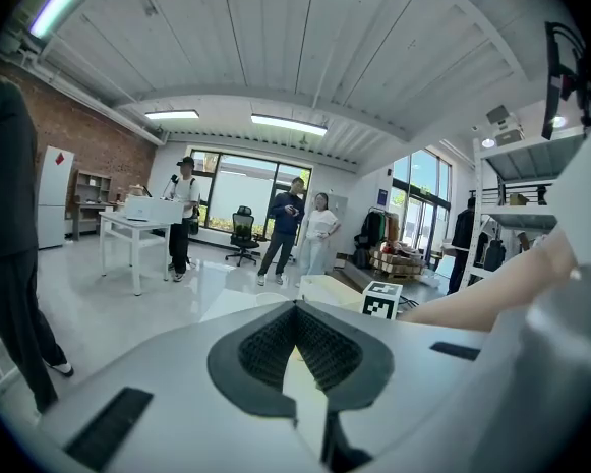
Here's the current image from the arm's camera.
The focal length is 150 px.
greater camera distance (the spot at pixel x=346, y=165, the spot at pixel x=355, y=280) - The spot at pixel x=346, y=165
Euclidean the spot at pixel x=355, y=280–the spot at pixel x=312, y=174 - 2.68 meters
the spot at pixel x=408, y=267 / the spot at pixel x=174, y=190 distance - 4.43 meters
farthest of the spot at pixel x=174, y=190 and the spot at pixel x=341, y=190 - The spot at pixel x=341, y=190
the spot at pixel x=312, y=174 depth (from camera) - 3.70 meters
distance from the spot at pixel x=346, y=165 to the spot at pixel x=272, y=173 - 1.96 meters
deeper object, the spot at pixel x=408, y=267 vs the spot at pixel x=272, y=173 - The spot at pixel x=272, y=173
